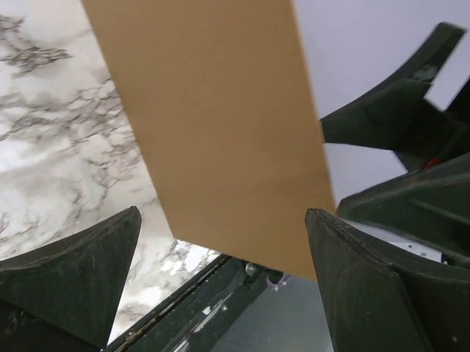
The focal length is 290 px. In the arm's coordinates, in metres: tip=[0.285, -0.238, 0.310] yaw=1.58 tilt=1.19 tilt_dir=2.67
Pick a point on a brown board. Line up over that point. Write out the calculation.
Brown board: pixel (209, 75)
Spot straight below the gripper: (45, 211)
Offset right in the picture ≈ 0.069 m
Offset up in the picture ≈ 0.127 m
Picture right, in the arm's axes = (cos(yaw), sin(yaw)) = (cos(1.58), sin(1.58)) = (-0.009, 1.000)
Picture up, in the arm's axes = (-sin(yaw), cos(yaw)) = (-1.000, -0.009)
Move = offset right × picture right + offset up × picture up = 0.069 × (-0.009, 1.000) + 0.127 × (-1.000, -0.009) = (-0.128, 0.068) m
New position = tip + move = (0.285, -0.238) + (-0.128, 0.068) = (0.157, -0.170) m
Length of the move = √((-0.128)² + 0.068²) = 0.145 m
Already lined up (within 0.02 m)? 0.145 ≥ 0.02, so no
